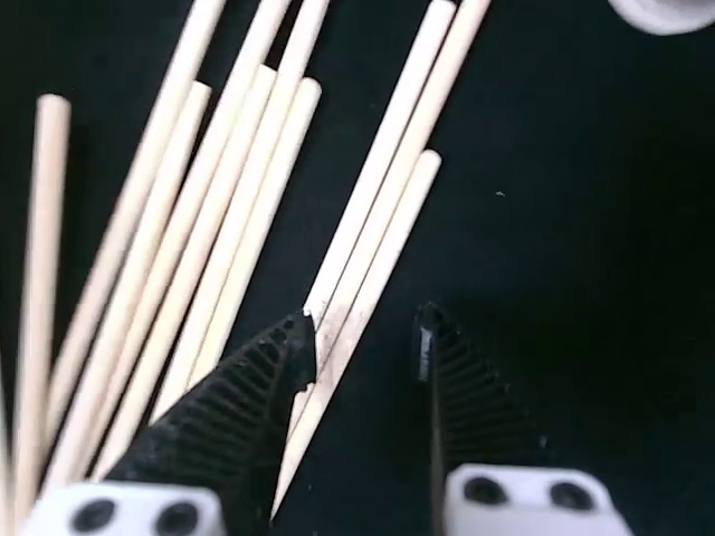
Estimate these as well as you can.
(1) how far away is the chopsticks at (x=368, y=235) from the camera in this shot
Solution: 13.2 cm
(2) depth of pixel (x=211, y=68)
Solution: 12.2 cm
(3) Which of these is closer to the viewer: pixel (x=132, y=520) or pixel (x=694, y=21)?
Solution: Pixel (x=132, y=520)
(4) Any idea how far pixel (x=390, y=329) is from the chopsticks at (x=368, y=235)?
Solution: 2.8 cm
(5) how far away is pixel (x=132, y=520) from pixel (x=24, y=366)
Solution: 8.8 cm
